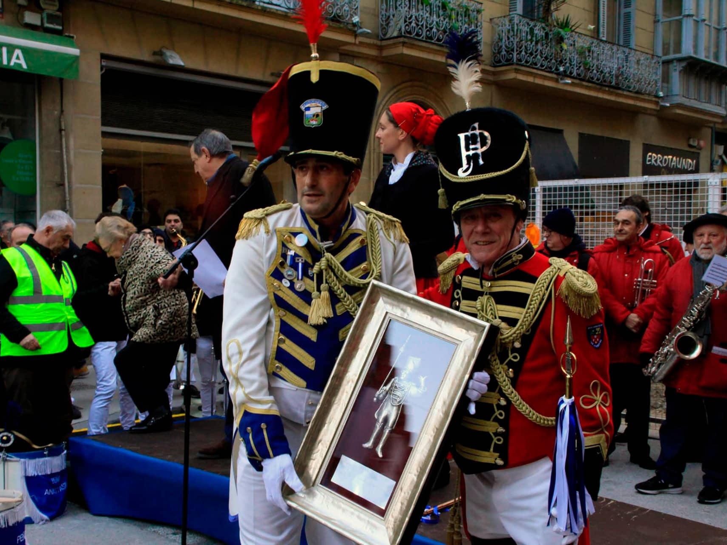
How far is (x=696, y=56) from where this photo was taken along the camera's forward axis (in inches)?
833

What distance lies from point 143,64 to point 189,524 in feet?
28.7

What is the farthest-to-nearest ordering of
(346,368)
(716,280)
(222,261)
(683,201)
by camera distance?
(683,201) → (716,280) → (222,261) → (346,368)

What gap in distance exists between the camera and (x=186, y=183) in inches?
498

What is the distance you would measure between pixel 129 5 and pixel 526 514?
35.7ft

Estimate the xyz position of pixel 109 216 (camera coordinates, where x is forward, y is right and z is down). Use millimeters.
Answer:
(7033, -2308, -513)

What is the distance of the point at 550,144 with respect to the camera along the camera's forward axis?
59.9 feet

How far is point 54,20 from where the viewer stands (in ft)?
34.8

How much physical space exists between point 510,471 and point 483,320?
0.52 m

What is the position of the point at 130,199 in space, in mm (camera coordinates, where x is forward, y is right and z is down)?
(11825, -3569, -1124)

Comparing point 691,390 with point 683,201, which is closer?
point 691,390

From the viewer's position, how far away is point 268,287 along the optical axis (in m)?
2.69

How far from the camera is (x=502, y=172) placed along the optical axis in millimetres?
2507

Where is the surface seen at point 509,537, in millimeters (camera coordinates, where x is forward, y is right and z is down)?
(2669, 508, 922)

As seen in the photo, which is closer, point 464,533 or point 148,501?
point 464,533

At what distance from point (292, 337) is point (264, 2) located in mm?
10873

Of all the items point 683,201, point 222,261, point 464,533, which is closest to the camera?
point 464,533

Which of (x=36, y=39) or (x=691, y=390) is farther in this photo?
(x=36, y=39)

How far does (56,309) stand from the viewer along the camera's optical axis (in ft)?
19.0

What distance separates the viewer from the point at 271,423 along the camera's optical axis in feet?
8.21

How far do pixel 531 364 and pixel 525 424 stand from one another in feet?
0.65

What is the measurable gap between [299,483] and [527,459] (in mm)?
755

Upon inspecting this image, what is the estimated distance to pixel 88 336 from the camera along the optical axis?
6.10 metres
